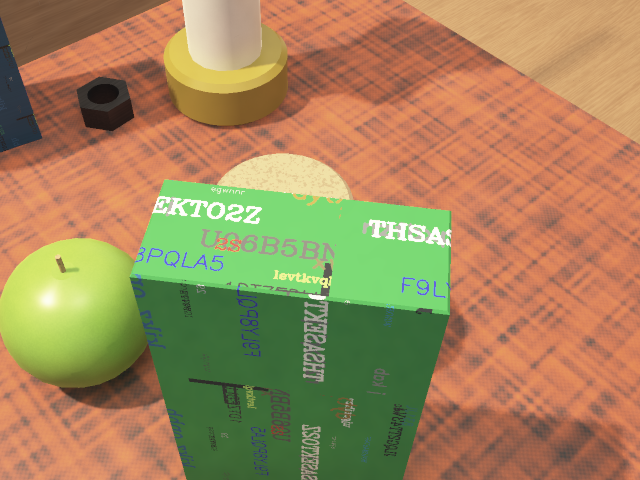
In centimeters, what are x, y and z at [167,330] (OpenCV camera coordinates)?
(-4.8, 2.8, 23.6)

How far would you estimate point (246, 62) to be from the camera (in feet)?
1.583

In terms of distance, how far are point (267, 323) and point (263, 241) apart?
2.5 cm

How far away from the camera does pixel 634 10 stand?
1.916 metres

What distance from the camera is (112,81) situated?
49.9cm

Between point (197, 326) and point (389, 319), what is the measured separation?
0.060 meters

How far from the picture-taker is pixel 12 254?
1.399 feet

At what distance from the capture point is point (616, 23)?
6.160 ft

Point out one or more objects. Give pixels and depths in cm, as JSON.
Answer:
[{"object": "nut", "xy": [104, 95], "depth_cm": 50.4}]

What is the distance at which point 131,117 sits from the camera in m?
0.500

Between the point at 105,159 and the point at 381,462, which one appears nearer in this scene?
the point at 381,462

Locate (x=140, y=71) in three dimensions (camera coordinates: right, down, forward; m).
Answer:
(-0.127, -0.119, 0.533)

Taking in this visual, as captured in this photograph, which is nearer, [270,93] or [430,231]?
[430,231]

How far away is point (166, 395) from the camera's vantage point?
10.65 inches

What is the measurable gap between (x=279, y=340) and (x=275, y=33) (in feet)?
1.064

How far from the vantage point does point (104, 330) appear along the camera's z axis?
335 mm

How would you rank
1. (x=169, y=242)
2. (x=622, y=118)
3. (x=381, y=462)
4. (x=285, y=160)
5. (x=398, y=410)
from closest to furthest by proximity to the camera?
(x=169, y=242), (x=398, y=410), (x=381, y=462), (x=285, y=160), (x=622, y=118)
